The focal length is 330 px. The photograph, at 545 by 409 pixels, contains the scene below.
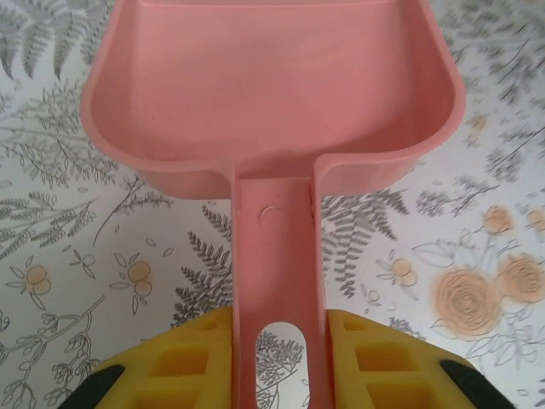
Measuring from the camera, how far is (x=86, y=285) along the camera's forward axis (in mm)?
189

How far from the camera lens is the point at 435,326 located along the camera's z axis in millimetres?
192

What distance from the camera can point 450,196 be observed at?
8.44 inches

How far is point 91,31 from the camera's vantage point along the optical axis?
9.23 inches

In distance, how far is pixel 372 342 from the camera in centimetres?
7.1

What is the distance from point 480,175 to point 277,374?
0.181 metres

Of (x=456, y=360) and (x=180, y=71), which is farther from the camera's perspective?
(x=180, y=71)

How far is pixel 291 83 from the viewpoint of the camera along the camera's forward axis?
15.1 centimetres

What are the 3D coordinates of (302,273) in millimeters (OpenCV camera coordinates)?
(7, 19, 91)

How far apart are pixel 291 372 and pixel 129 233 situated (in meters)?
0.123

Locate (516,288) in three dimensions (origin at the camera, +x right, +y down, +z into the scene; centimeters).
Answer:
(14.7, 5.1, 20.1)

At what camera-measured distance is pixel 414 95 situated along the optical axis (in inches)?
5.58

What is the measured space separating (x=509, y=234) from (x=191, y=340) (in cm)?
21.6

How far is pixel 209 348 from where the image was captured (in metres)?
0.072

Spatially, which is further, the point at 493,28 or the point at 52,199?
the point at 493,28

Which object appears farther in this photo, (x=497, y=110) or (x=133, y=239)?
(x=497, y=110)

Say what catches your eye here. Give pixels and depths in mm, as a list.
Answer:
- dustpan (272, 93): 150 mm

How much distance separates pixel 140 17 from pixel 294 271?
150 millimetres
